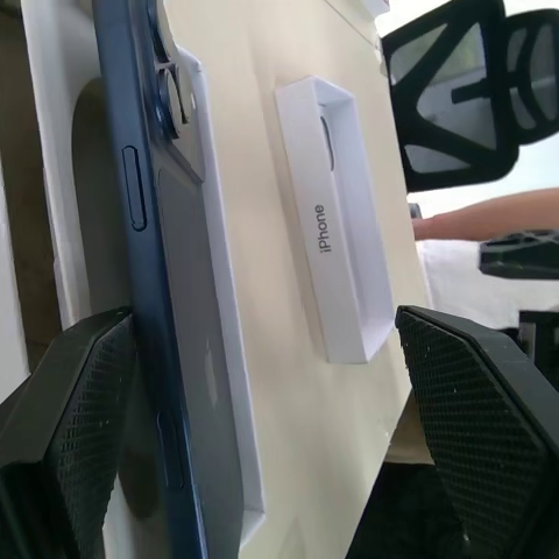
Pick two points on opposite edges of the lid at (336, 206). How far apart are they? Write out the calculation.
True size ≈ 18.0 cm
Edges: (311, 77), (366, 361)
Size in pixels = √((366 - 311)² + (361 - 77)²) = 289 px
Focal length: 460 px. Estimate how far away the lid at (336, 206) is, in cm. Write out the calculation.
Depth = focal length × true size / size in pixels = 460 × 18.0 / 289 = 28.7 cm
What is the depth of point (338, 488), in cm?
29.7
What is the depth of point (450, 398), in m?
0.080
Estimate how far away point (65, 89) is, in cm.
10.6
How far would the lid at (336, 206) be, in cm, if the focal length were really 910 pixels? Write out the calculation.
Depth = focal length × true size / size in pixels = 910 × 18.0 / 289 = 56.7 cm
